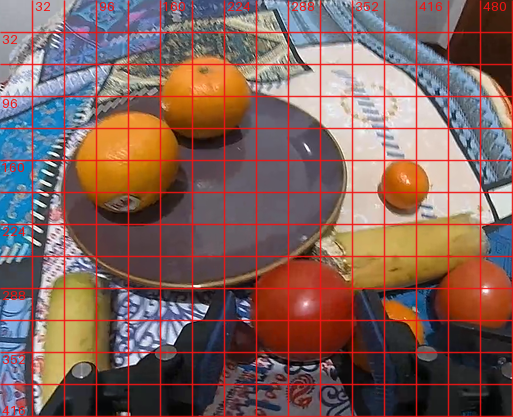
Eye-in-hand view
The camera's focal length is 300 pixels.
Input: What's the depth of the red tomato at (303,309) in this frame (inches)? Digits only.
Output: 4.3
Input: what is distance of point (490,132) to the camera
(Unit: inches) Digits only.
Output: 8.9
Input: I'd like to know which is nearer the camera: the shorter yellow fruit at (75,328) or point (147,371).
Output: point (147,371)
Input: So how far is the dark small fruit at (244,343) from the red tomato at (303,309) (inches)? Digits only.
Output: 1.6
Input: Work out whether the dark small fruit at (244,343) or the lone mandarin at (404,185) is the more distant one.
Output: lone mandarin
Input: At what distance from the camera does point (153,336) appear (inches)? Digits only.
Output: 5.2
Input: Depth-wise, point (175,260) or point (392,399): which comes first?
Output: point (392,399)
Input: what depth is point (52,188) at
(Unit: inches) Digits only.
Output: 7.5
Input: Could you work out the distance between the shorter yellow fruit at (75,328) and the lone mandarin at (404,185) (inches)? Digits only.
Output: 8.0
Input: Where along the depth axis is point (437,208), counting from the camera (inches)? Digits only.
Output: 7.6
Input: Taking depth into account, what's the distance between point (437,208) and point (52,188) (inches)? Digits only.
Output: 11.5
